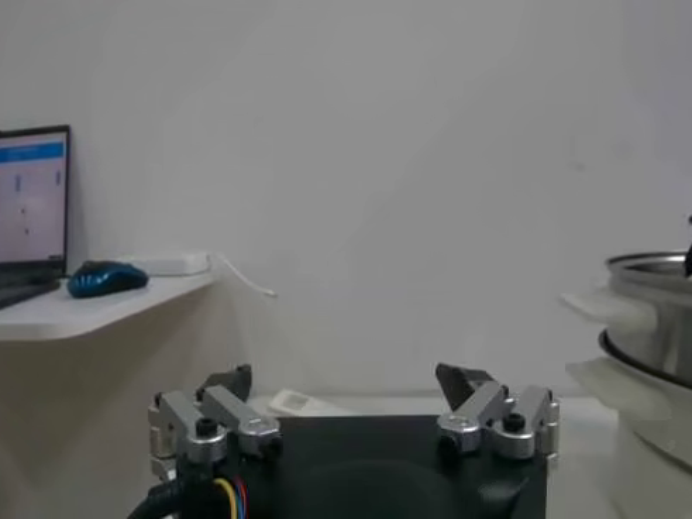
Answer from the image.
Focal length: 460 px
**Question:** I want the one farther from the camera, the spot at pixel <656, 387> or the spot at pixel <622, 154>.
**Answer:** the spot at pixel <622, 154>

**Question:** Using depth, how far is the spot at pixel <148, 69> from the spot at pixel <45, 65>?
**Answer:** approx. 179 millimetres

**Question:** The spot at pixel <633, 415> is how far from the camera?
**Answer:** approx. 352 millimetres

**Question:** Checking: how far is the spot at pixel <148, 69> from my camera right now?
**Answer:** approx. 699 millimetres

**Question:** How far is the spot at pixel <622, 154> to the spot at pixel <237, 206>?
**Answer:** approx. 548 millimetres

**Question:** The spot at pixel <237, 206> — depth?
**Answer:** approx. 708 millimetres

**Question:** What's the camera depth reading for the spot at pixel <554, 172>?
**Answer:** approx. 656 millimetres

